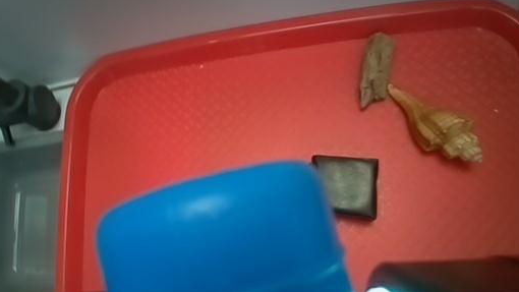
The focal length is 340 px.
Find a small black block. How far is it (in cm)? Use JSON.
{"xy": [348, 178], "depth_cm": 24.9}
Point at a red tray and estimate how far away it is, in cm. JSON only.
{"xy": [163, 114], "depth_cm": 30.7}
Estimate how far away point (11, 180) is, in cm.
34.2
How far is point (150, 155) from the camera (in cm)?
30.3
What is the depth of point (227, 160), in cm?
29.0
